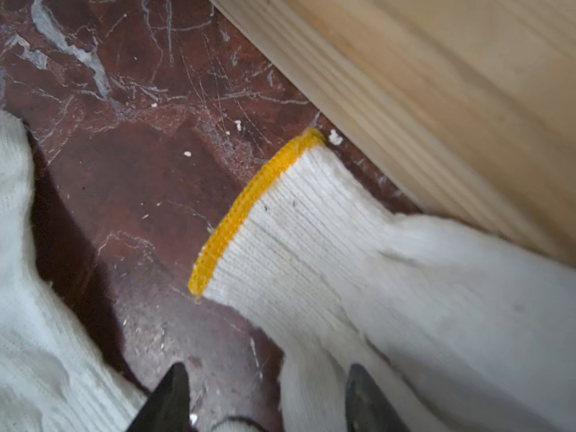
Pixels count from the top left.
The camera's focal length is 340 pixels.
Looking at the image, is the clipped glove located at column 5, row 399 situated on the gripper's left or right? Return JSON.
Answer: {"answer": "left"}
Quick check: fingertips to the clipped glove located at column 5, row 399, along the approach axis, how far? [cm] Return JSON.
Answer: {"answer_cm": 2.1}
